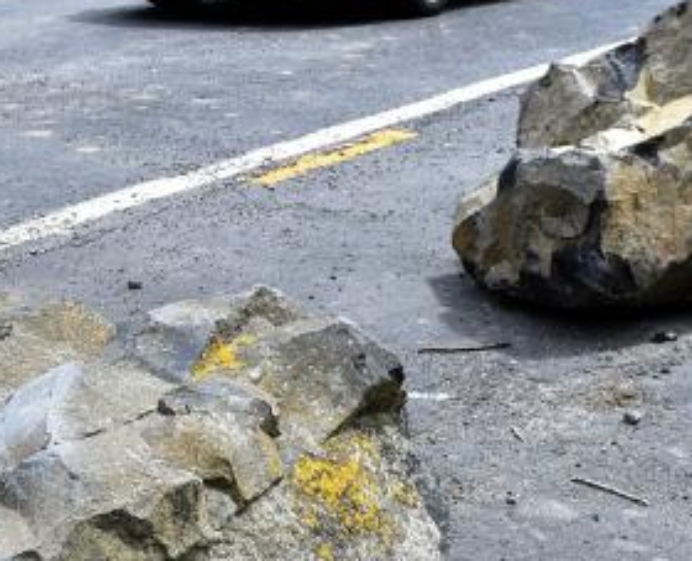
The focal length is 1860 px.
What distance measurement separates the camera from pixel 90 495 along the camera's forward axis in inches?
88.1

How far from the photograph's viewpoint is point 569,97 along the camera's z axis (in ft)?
17.6

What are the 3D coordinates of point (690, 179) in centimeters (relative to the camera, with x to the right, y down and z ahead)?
(89, -26, 478)

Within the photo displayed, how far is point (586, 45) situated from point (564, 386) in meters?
5.76

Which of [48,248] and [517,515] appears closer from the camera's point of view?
[517,515]

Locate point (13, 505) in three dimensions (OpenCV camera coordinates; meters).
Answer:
(-0.40, 0.27, 2.25)

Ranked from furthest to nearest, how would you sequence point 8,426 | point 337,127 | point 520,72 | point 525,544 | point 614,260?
point 520,72, point 337,127, point 614,260, point 525,544, point 8,426

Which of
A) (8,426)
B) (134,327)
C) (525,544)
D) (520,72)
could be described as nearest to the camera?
(8,426)

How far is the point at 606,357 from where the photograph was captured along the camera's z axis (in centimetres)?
451

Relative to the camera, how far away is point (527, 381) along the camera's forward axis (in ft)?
14.2

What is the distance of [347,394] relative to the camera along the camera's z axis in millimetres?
2673

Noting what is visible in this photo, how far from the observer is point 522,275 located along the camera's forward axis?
15.7 feet

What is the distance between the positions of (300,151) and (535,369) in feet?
8.44

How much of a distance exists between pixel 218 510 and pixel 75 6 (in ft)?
32.3

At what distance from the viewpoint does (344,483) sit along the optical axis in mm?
2528

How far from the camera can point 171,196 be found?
6043 mm

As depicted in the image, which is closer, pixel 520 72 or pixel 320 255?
pixel 320 255

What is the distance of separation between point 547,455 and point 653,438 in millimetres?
266

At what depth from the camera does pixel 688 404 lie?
4175 millimetres

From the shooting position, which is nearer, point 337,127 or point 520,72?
point 337,127

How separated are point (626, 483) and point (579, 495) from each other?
0.40ft

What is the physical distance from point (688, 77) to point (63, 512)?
11.4 ft

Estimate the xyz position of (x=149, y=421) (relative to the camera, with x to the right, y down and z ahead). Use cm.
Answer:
(-25, 18, 242)
